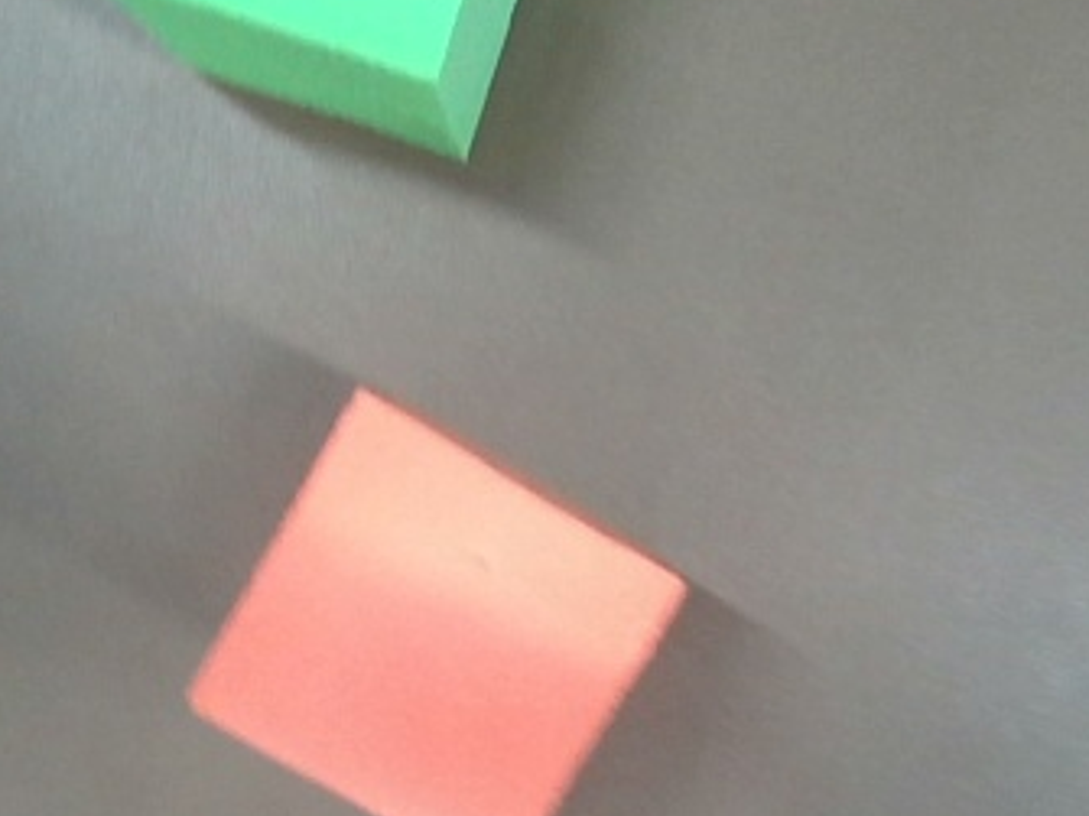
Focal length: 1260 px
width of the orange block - 0.062 meters
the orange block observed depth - 0.206 meters
